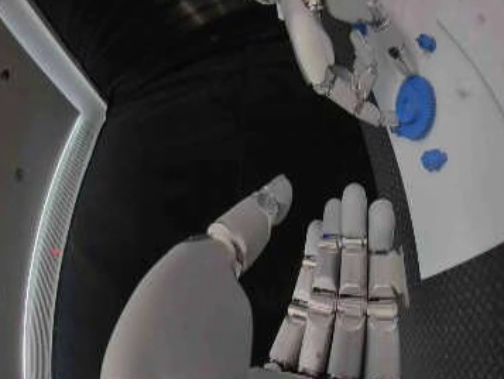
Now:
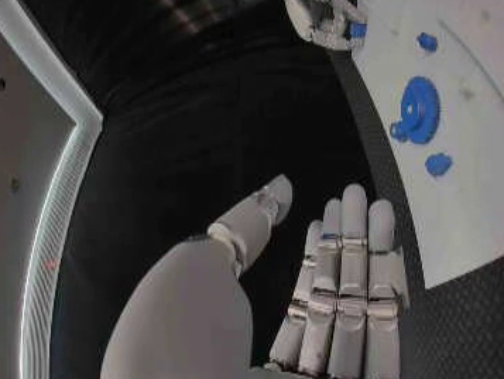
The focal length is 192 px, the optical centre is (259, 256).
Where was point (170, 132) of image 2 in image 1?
[174, 122]
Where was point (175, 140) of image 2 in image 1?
[179, 131]
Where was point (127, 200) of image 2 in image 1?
[131, 188]
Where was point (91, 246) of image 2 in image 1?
[94, 234]
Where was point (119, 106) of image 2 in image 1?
[123, 95]
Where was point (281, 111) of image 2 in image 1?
[285, 104]
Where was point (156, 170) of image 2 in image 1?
[159, 159]
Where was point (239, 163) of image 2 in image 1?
[242, 154]
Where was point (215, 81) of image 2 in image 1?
[220, 72]
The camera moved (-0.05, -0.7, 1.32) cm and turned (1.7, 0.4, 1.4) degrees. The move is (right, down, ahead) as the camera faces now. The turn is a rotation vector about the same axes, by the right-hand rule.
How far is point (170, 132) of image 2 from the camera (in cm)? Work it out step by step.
In image 1: (174, 122)
Lens distortion: too large to triangulate
Estimated depth ≈ 95.8 cm
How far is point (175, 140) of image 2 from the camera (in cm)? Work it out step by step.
In image 1: (179, 131)
Lens distortion: too large to triangulate
Estimated depth ≈ 92.4 cm
